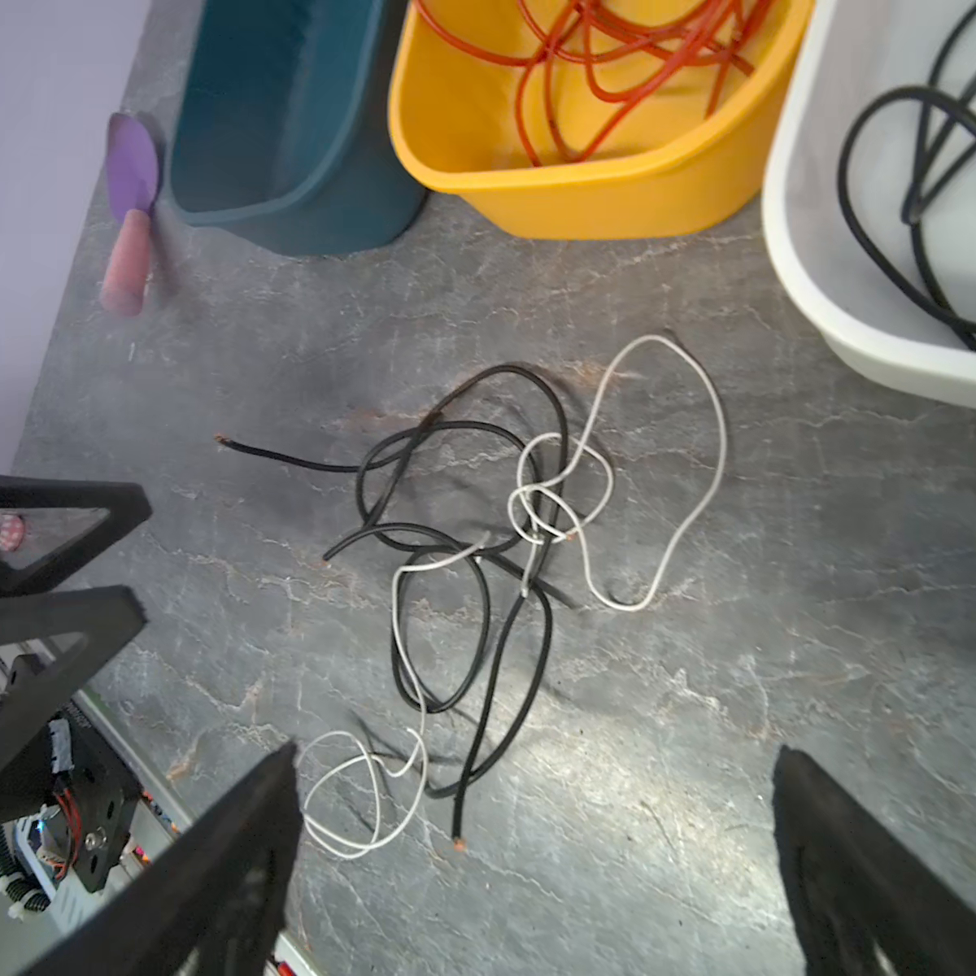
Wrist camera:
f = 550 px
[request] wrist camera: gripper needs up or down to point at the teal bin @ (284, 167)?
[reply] up
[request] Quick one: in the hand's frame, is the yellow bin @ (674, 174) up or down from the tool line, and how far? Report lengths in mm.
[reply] 88 mm up
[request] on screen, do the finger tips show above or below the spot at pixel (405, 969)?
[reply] above
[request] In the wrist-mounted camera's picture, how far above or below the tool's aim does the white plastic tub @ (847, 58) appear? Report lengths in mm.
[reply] 116 mm up
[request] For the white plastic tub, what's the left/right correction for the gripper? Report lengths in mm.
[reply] 95 mm to the right
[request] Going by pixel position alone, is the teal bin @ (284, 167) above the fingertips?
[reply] yes
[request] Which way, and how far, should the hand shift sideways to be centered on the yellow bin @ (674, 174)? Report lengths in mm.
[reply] 48 mm to the right
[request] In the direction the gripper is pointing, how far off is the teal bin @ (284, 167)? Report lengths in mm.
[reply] approx. 354 mm
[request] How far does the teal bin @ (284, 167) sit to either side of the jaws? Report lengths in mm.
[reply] 164 mm to the left
